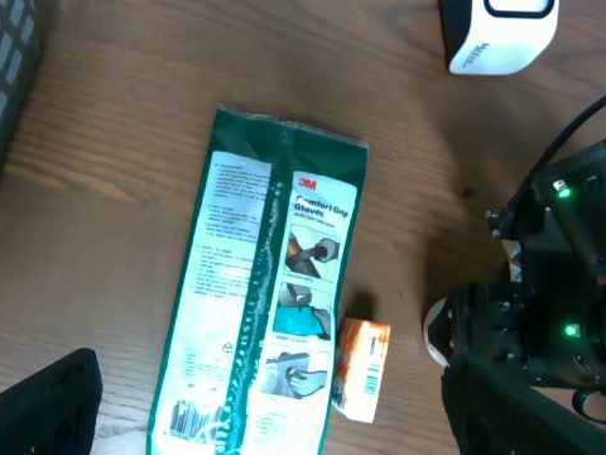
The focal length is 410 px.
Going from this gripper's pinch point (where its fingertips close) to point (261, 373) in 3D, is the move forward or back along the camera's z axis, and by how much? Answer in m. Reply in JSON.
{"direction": "forward", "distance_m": 0.217}

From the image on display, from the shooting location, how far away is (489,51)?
0.413 meters

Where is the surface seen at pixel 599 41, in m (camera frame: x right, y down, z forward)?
(0.336, -0.213, 0.494)

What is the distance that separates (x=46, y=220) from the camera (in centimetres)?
33.7

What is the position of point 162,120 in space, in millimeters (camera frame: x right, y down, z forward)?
(-131, -99, 372)

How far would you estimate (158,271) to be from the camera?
1.149ft

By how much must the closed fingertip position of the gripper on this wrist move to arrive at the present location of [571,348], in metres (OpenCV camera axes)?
(0.157, 0.033, 0.144)

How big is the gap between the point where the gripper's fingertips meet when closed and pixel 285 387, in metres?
0.238

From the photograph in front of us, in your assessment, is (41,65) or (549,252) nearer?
(549,252)

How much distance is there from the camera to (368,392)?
32.0cm

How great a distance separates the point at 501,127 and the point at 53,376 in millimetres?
470

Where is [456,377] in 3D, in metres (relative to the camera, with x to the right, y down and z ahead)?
(0.033, 0.033, 0.092)

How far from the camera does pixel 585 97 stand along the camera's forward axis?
0.476 meters

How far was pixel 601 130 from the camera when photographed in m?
0.473

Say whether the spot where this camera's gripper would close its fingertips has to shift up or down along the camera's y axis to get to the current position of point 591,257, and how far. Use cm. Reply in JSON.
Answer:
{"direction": "up", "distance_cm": 2.0}

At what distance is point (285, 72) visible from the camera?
1.331ft

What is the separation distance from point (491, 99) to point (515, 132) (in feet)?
0.141

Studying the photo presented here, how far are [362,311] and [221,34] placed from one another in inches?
11.80

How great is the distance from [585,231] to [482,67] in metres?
0.288

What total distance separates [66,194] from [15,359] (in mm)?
143

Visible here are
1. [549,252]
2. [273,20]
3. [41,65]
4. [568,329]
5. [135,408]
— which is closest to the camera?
[568,329]

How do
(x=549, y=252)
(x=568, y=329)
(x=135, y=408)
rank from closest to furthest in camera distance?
(x=568, y=329), (x=549, y=252), (x=135, y=408)

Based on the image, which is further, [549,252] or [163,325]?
[163,325]

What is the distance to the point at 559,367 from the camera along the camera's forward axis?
0.251m

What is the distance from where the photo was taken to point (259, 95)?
0.396 metres

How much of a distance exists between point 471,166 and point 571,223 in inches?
9.17
